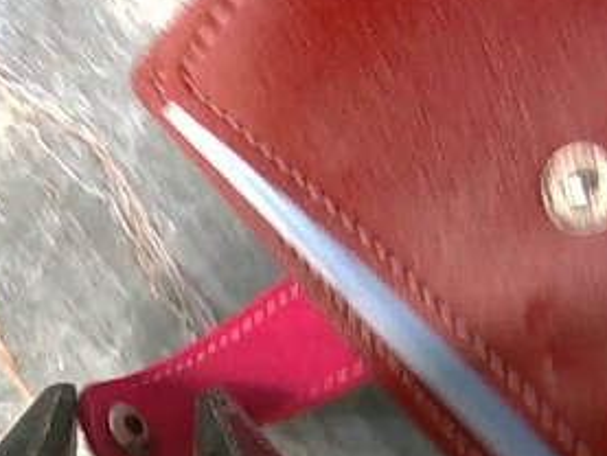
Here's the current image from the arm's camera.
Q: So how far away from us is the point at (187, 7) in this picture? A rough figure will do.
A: 13cm
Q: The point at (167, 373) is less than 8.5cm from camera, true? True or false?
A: False
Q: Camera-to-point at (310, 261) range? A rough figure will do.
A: 13cm
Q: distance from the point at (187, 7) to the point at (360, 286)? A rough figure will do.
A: 5cm
